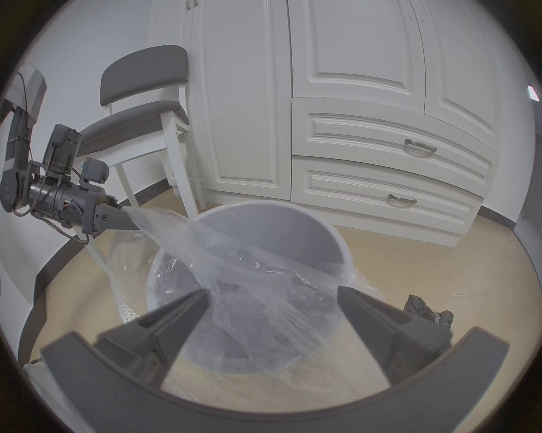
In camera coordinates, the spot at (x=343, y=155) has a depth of 15.6 inches.
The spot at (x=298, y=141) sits 16.8 inches from the camera.
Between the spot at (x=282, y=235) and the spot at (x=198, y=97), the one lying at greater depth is the spot at (x=198, y=97).
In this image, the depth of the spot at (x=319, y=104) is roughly 13.5 inches.
